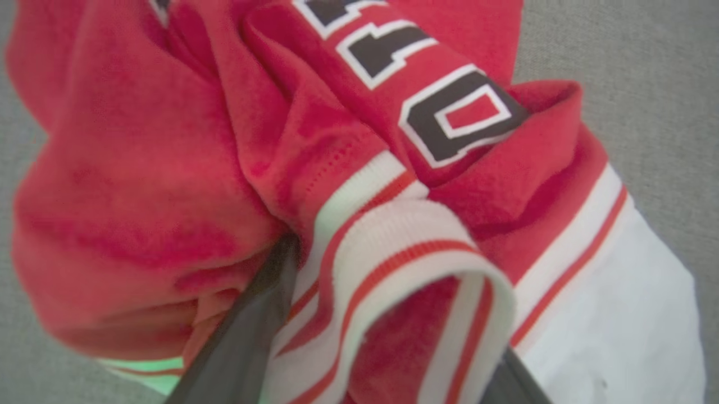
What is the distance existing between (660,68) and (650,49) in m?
0.011

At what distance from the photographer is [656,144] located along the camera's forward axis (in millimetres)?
124

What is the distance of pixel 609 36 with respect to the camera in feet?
0.429

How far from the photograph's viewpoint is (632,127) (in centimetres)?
12.4

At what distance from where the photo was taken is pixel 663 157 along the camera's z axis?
0.404ft

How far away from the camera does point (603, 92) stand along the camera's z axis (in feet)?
0.412

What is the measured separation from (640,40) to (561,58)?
0.167ft

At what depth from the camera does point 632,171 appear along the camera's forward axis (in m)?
0.121

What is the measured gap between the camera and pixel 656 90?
0.128 meters

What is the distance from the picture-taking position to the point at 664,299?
98 mm

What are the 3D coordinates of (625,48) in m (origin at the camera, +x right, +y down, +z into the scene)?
(0.134, -0.073, 0.130)

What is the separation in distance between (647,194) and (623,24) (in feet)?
0.291

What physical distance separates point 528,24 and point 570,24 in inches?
0.90

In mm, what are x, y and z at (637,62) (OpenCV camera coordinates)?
(139, -66, 130)

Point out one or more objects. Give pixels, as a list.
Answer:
- red-and-white striped rib band [404,236]
